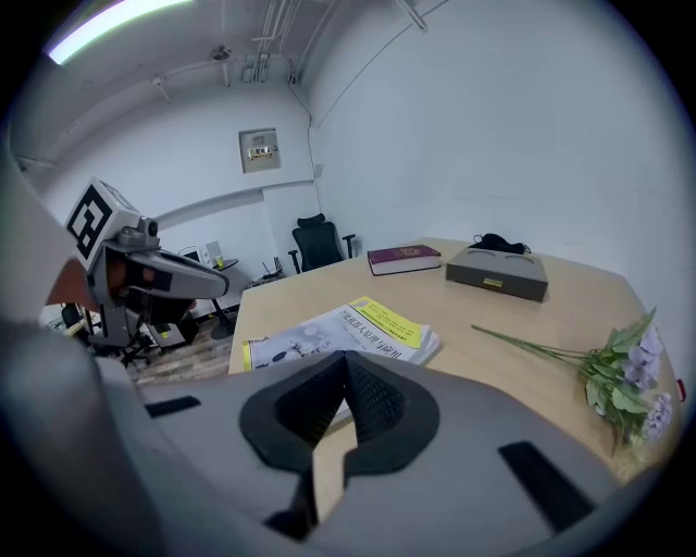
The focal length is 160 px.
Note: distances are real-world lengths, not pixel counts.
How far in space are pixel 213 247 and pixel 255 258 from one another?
1.792 feet

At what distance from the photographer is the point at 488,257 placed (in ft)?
1.182

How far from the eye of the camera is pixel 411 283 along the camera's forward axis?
1.353 feet

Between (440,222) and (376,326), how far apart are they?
820 millimetres

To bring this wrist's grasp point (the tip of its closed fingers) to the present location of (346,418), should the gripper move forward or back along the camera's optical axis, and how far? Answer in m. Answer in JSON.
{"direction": "forward", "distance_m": 0.034}

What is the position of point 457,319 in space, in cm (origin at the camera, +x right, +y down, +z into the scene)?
(19.5, 8.2, 25.2)

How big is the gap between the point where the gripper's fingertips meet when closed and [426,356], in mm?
156

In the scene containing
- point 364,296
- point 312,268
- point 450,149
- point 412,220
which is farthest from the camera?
point 312,268

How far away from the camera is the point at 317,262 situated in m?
1.830

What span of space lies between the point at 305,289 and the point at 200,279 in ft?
1.165

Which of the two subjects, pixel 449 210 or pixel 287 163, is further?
pixel 287 163

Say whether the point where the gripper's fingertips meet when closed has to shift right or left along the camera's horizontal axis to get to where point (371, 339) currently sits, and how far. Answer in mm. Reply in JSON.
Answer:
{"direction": "right", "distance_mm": 44}

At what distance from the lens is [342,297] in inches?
15.78

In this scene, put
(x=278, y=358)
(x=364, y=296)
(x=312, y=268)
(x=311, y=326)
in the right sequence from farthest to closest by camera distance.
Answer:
(x=312, y=268) > (x=364, y=296) > (x=311, y=326) > (x=278, y=358)

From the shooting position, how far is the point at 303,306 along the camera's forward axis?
38.5cm

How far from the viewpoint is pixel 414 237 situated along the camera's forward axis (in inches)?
39.63

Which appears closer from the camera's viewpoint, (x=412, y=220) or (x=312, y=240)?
(x=412, y=220)

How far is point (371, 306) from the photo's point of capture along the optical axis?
31.6cm

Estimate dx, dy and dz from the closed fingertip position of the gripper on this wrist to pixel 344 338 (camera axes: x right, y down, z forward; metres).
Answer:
(0.003, 0.049, 0.136)

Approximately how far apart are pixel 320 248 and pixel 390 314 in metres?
1.671

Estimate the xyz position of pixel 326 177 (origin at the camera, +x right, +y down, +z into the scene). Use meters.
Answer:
(-0.230, -1.096, 1.728)

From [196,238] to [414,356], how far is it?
7.632ft

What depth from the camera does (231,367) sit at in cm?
21.7

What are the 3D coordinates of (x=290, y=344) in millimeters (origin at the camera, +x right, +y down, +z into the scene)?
(-89, 114, 242)

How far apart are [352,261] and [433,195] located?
0.606 meters

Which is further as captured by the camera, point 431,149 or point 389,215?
point 389,215

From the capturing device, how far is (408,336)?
0.721 ft
